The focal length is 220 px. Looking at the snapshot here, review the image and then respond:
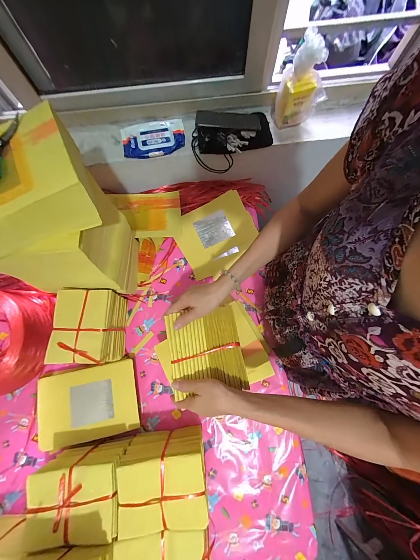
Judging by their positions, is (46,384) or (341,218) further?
(46,384)

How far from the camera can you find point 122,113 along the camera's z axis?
1.935ft

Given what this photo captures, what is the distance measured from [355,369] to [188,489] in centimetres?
40.0

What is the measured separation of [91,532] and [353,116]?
42.93 inches

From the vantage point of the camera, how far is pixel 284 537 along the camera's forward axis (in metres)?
0.495

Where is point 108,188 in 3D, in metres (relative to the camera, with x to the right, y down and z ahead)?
(-0.325, -0.292, 0.709)

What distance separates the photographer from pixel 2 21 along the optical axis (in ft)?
1.471

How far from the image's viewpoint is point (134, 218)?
2.221 ft

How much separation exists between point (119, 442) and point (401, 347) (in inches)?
23.43

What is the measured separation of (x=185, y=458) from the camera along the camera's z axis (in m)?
0.435

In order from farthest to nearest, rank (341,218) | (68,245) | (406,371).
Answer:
(68,245) > (341,218) > (406,371)

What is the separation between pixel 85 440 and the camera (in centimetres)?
52.1

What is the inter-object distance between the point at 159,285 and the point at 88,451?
41.4cm

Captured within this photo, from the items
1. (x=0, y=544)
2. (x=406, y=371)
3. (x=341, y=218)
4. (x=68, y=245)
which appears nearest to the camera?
(x=406, y=371)

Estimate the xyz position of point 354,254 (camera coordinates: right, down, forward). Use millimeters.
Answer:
(146, -25, 225)

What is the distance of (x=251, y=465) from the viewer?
54.0cm

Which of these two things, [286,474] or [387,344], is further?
[286,474]

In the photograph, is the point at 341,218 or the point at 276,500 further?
the point at 276,500

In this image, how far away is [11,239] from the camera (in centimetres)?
33.7

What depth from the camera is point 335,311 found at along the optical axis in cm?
25.5

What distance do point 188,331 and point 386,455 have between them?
0.338 metres

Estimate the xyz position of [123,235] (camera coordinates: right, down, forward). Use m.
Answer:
(-0.211, -0.108, 0.541)

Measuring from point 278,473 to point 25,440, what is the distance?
628 mm
